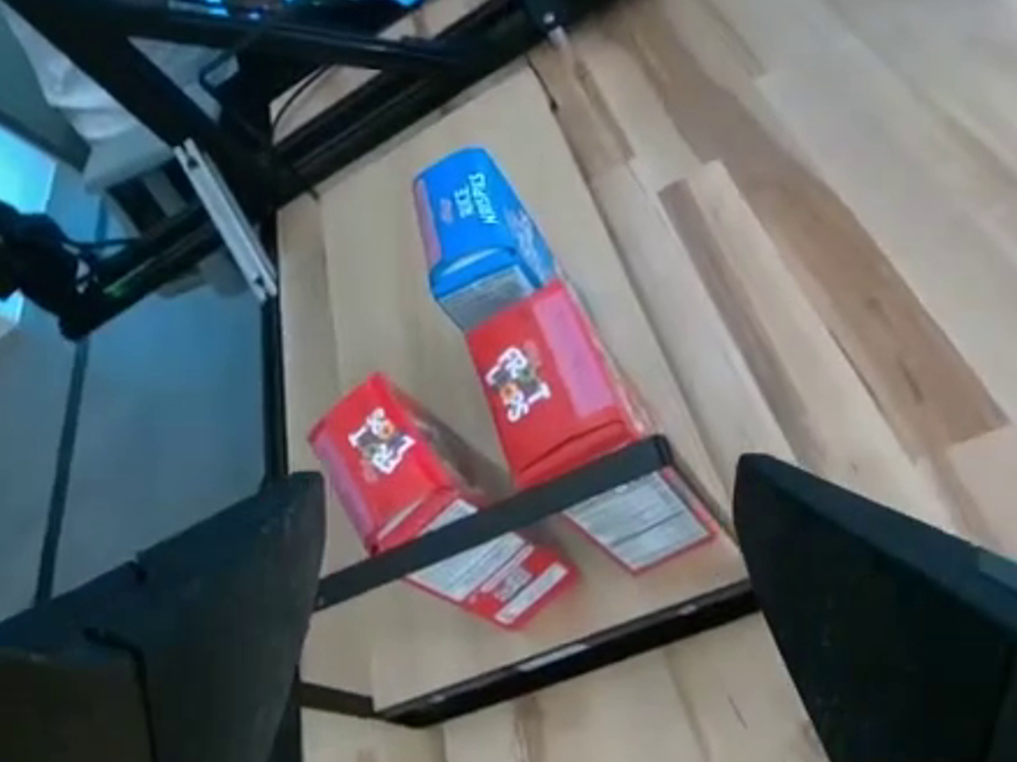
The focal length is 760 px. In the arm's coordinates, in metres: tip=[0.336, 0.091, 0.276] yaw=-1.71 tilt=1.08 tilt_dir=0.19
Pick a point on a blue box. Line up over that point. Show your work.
Blue box: at (472, 224)
Spot straight below the gripper: (848, 754)
Offset right in the image ~ -0.068 m
Offset up in the image ~ 0.180 m
Image right, in the arm's axes = (cos(yaw), sin(yaw)) = (cos(-1.71), sin(-1.71)) = (-0.139, -0.990)
Image up, in the arm's axes = (-sin(yaw), cos(yaw)) = (0.990, -0.139)
Move = offset right * image right + offset up * image up = -0.068 * (-0.139, -0.990) + 0.180 * (0.990, -0.139) = (0.188, 0.042) m
Goal = tip + move = (0.336, 0.091) + (0.188, 0.042) = (0.524, 0.133) m
Length of the move = sqrt(0.188**2 + 0.042**2) = 0.193 m
Lined up to begin with (within 0.02 m)? 0.193 >= 0.02, so no
